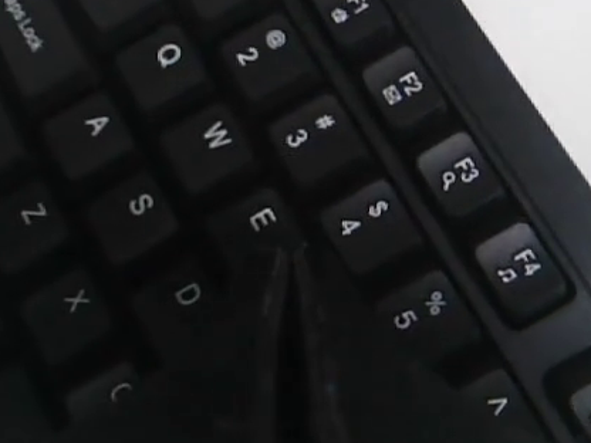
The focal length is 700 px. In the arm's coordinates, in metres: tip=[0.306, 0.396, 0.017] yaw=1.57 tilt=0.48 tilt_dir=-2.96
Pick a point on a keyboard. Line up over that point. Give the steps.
Keyboard: at (222, 60)
Spot straight below the gripper: (291, 326)
Offset right in the picture ≈ -0.014 m
Offset up in the picture ≈ 0.050 m
Picture right, in the arm's axes = (cos(yaw), sin(yaw)) = (cos(1.57), sin(1.57)) = (0.001, 1.000)
Picture up, in the arm's axes = (-sin(yaw), cos(yaw)) = (-1.000, 0.001)
Move = offset right · picture right + offset up · picture up = -0.014 · (0.001, 1.000) + 0.050 · (-1.000, 0.001) = (-0.050, -0.014) m
New position = tip + move = (0.306, 0.396) + (-0.050, -0.014) = (0.256, 0.382) m
Length of the move = √((-0.050)² + (-0.014)²) = 0.052 m
Lined up before moving (within 0.02 m)? 0.052 ≥ 0.02, so no
